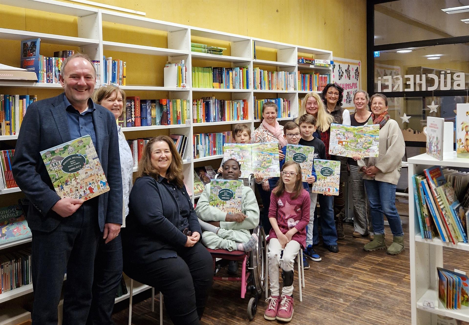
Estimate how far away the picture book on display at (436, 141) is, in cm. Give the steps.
Endpoints: (435, 117), (434, 158)
Actual span: about 22.8 cm
Span in the image = sqrt((435 - 434)^2 + (158 - 117)^2) = 41 px
Focal length: about 400 px
Depth = focal length * actual span / span in the image = 400 * 22.8 / 41 = 222.4 cm
